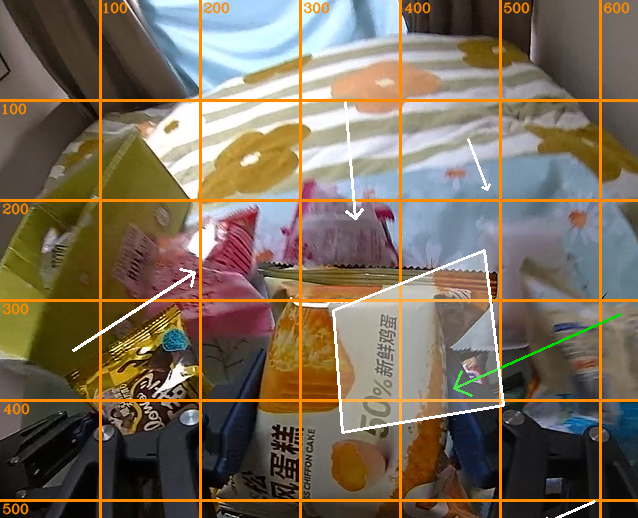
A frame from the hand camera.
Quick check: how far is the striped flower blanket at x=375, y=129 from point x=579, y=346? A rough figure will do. Approximately 55 centimeters.
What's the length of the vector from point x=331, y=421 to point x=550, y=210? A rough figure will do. About 22 centimeters.
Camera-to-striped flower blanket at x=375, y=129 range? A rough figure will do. It's about 56 centimeters away.
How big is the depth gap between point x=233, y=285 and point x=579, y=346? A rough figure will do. 10 centimeters more distance.
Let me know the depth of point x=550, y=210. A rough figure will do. Point x=550, y=210 sits about 19 centimeters away.
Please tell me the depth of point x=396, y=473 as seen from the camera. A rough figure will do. 7 centimeters or so.
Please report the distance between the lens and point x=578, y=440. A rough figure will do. About 5 centimeters.
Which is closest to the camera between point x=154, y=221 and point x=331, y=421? Point x=331, y=421 is in front.
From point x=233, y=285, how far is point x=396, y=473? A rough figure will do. The distance is about 15 centimeters.
